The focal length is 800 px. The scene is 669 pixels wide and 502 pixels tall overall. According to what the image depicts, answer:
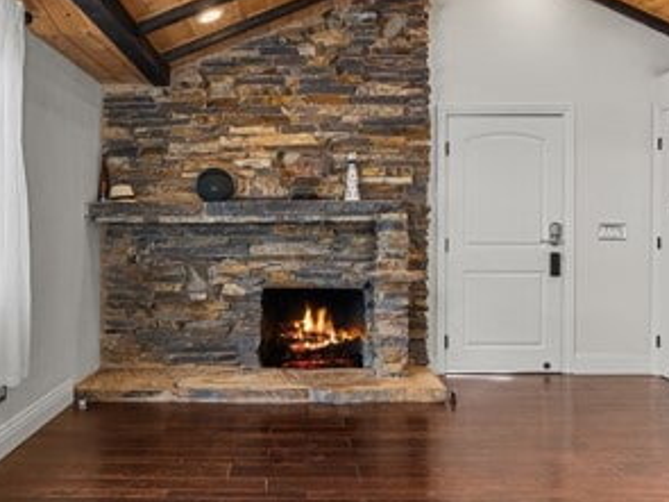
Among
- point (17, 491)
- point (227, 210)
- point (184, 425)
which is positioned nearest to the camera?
point (17, 491)

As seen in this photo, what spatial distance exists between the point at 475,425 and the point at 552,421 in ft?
1.59

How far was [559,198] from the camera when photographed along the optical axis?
6.20 m

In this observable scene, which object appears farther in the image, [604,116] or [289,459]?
[604,116]

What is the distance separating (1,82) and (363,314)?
130 inches

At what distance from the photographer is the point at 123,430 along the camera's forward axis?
4.30 meters

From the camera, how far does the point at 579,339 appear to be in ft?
20.5

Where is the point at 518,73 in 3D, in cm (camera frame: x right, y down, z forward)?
(137, -134, 615)

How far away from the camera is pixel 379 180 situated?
230 inches

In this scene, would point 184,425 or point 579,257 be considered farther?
point 579,257

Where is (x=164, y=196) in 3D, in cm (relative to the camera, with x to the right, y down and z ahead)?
(-121, -39, 562)

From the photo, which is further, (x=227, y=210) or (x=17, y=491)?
(x=227, y=210)

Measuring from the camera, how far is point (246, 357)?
565 centimetres

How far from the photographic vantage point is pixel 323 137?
18.9 ft

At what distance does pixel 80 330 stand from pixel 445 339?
269cm

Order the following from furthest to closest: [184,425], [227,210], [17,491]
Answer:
[227,210]
[184,425]
[17,491]

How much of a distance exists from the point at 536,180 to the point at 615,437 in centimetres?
232

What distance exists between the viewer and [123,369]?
17.9ft

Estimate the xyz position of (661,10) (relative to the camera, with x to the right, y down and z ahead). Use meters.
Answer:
(2.34, -1.74, 5.95)

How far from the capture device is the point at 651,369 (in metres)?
6.25

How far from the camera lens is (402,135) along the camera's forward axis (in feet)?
19.3

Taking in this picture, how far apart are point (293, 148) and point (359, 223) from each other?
720mm

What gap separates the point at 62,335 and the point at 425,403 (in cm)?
226
